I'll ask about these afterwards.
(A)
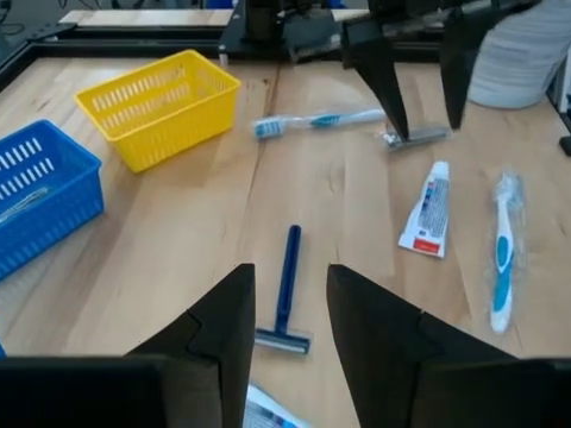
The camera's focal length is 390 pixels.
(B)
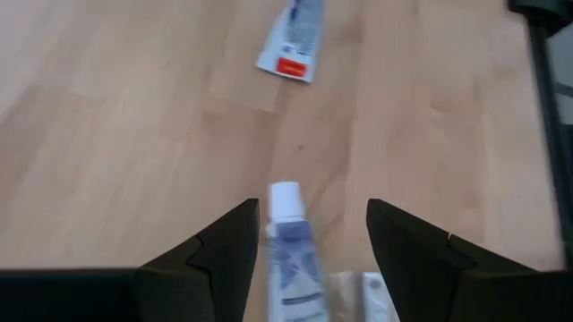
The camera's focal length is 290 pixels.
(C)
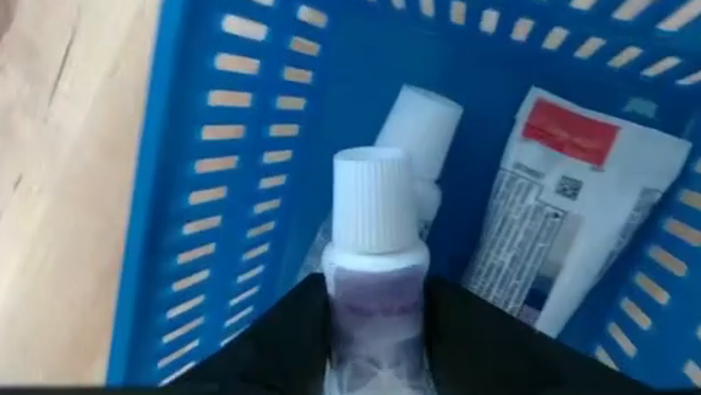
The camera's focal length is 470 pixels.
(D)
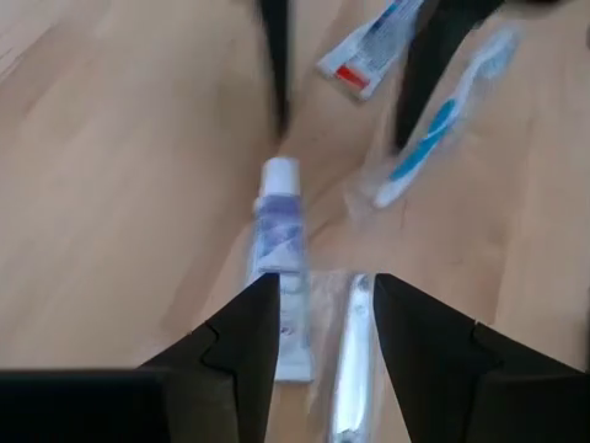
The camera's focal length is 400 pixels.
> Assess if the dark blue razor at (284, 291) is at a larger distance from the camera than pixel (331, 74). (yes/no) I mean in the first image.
No.
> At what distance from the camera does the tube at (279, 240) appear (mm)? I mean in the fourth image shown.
The depth at the tube at (279, 240) is 176 millimetres.
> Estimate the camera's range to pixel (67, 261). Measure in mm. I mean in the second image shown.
The estimated depth of pixel (67, 261) from the camera is 133 millimetres.
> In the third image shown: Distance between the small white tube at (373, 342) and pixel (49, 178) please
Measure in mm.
The distance separating the small white tube at (373, 342) and pixel (49, 178) is roughly 133 millimetres.
